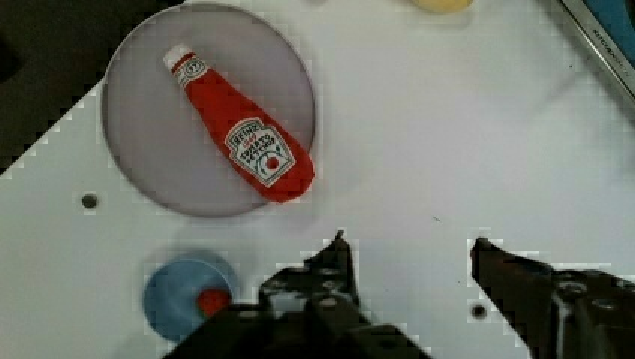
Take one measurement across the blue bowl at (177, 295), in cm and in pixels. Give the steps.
Actual size ~ 10.6 cm
Edge pixels: (149, 321), (225, 261)
Size in pixels = sqrt((225 - 149)**2 + (321 - 261)**2) = 97 px
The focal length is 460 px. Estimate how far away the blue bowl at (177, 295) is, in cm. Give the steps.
Distance = focal length * actual size / size in pixels = 460 * 10.6 / 97 = 50.3 cm
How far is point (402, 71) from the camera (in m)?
0.557
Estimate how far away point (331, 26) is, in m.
0.544
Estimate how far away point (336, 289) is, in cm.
11.9
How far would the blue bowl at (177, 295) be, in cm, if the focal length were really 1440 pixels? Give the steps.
Distance = focal length * actual size / size in pixels = 1440 * 10.6 / 97 = 157.4 cm
